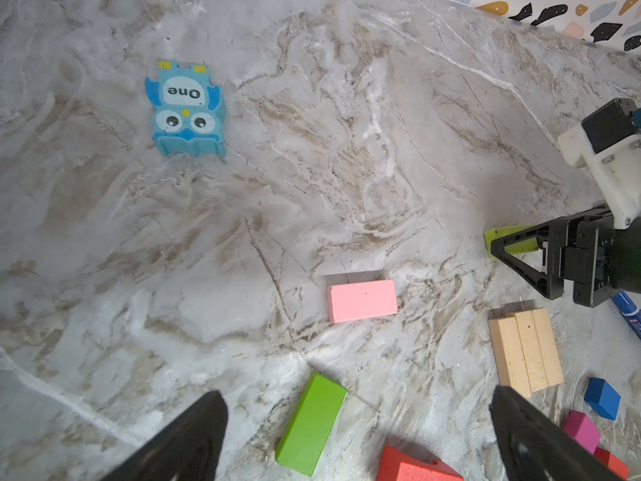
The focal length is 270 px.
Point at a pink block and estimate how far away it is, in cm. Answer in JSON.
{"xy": [363, 299], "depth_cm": 23.7}
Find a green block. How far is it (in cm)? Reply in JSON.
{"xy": [302, 443], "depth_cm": 19.9}
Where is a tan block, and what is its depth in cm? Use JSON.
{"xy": [550, 358], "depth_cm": 29.4}
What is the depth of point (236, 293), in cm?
21.9
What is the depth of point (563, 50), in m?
0.457
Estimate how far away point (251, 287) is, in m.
0.224
